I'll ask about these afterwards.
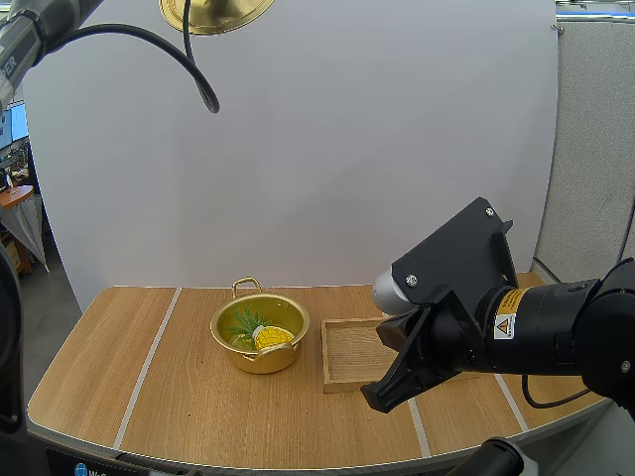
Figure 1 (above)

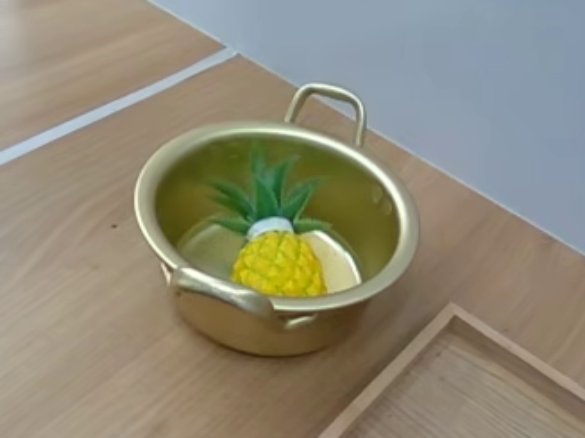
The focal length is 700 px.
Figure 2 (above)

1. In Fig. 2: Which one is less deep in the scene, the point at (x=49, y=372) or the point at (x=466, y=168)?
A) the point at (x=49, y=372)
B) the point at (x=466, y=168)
A
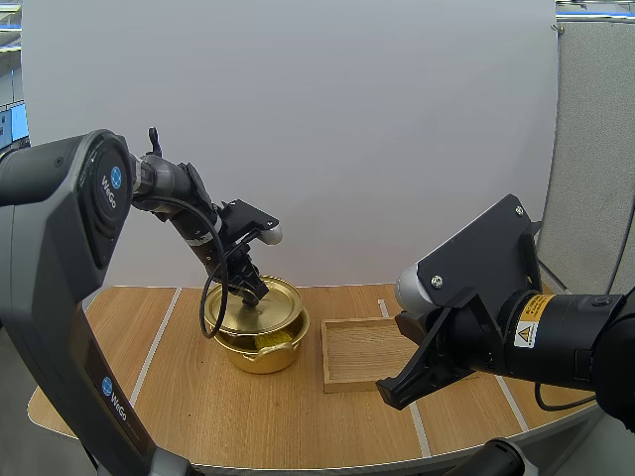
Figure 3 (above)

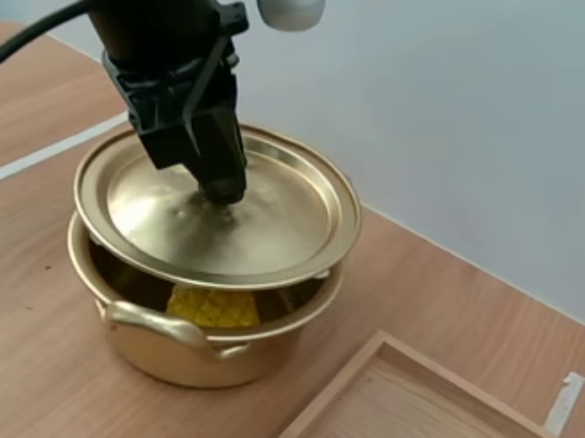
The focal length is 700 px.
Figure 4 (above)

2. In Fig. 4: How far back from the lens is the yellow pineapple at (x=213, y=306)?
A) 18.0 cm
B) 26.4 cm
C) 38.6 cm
C
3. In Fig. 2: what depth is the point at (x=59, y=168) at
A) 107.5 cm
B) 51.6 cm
B
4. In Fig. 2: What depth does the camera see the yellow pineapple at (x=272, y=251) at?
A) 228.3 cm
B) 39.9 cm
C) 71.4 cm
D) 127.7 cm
B
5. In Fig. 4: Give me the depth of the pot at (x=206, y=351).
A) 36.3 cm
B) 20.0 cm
A
